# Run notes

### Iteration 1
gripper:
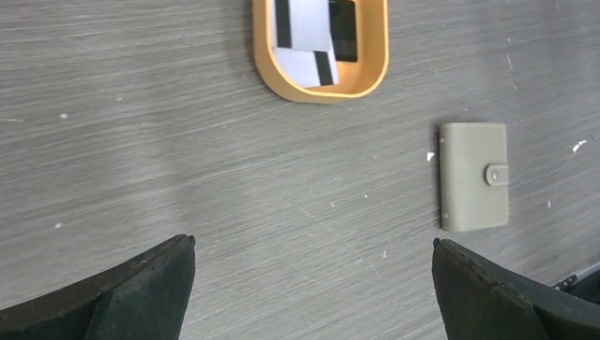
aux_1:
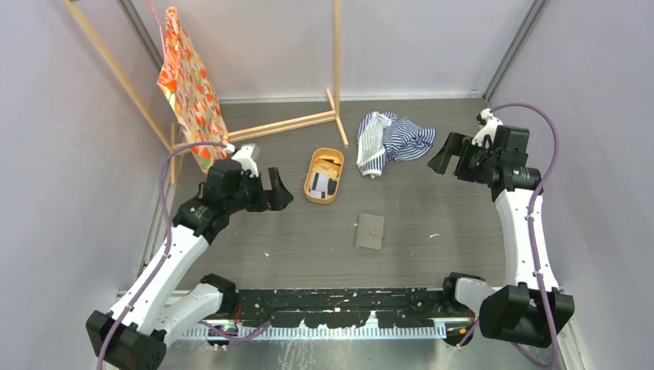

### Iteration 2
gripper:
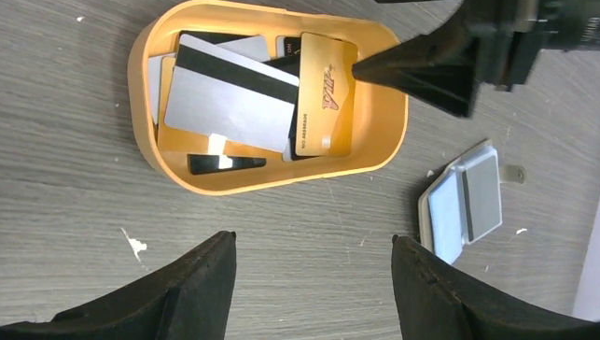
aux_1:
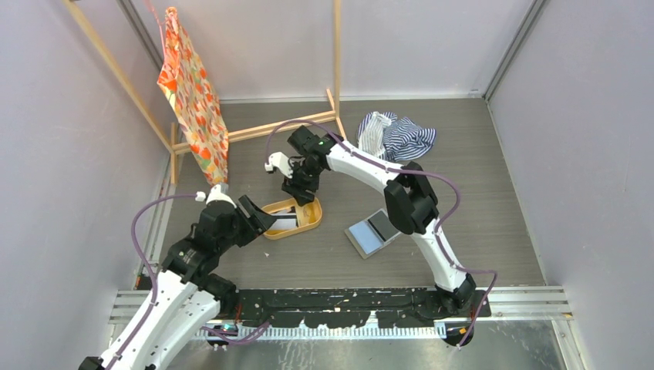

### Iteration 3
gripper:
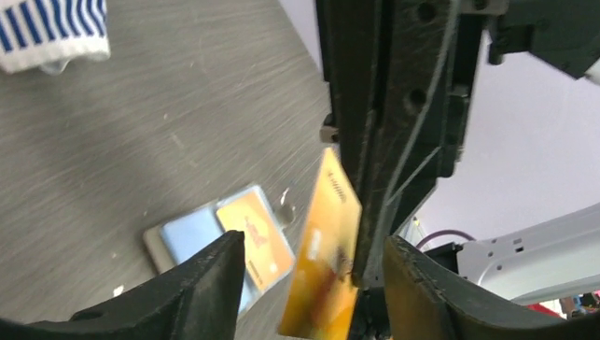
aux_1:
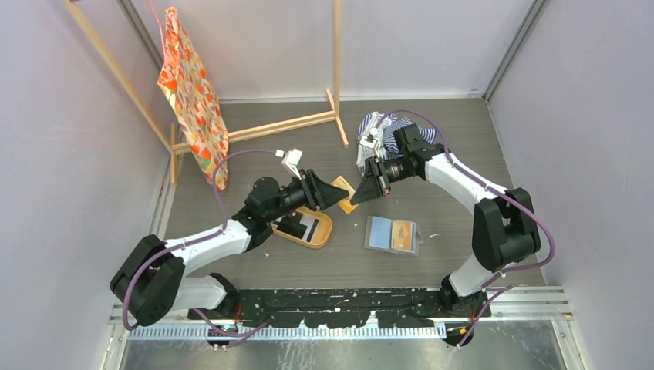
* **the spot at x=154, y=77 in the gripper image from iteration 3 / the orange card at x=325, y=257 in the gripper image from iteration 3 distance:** 32.4 centimeters
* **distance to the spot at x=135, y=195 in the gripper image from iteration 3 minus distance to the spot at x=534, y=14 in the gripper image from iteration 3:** 12.3 centimeters
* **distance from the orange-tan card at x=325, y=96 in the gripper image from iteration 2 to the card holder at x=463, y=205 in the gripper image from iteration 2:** 21.5 centimeters
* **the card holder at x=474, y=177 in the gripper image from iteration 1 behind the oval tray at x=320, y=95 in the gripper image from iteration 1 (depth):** 7.2 centimeters
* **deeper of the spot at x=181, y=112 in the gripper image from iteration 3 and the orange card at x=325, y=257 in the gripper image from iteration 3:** the spot at x=181, y=112 in the gripper image from iteration 3
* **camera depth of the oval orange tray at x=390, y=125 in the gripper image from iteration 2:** 31.2 centimeters
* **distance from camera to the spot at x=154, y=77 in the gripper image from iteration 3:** 40.0 centimeters
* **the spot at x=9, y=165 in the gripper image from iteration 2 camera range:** 20.5 centimeters
